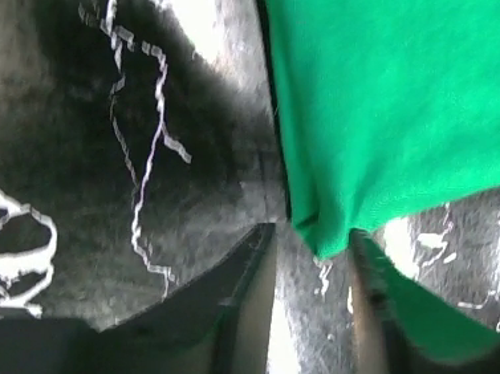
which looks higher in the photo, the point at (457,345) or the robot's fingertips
the robot's fingertips
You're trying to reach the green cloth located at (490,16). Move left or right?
right
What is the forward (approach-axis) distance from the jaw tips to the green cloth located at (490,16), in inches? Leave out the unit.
2.2
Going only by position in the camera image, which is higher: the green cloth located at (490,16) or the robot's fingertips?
the green cloth located at (490,16)
